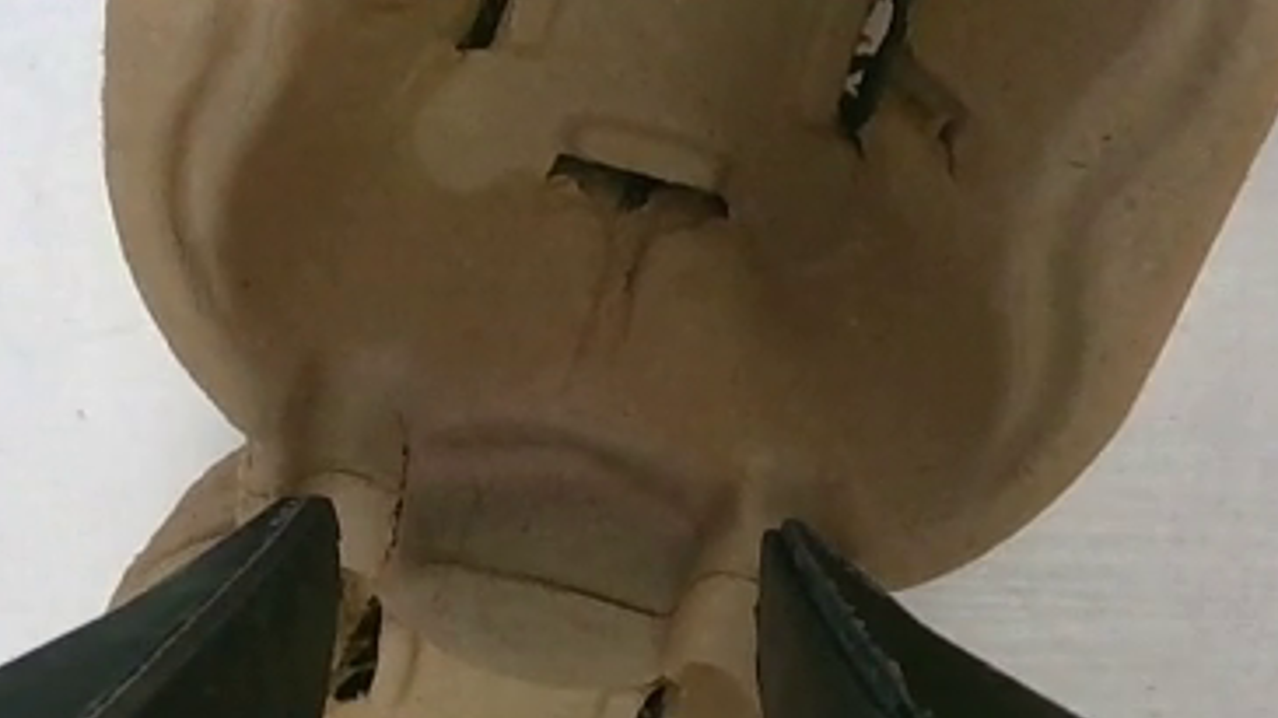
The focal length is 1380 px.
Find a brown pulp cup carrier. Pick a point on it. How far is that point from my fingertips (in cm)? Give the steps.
Where the fingertips would meet: at (541, 542), depth ≈ 14.9 cm
Brown pulp cup carrier: at (702, 54), depth ≈ 16.4 cm
Forward = object depth - fingertip depth = 16.4 - 14.9 = 1.5 cm
Right of the fingertips ≈ 1.9 cm
Down from the fingertips ≈ -5.6 cm
Distance = √(forward² + right² + down²) = √(1.5² + 1.9² + (-5.6)²) = 6.1 cm
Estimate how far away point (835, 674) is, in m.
0.101
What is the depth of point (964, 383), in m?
0.142
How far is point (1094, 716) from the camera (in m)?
0.232
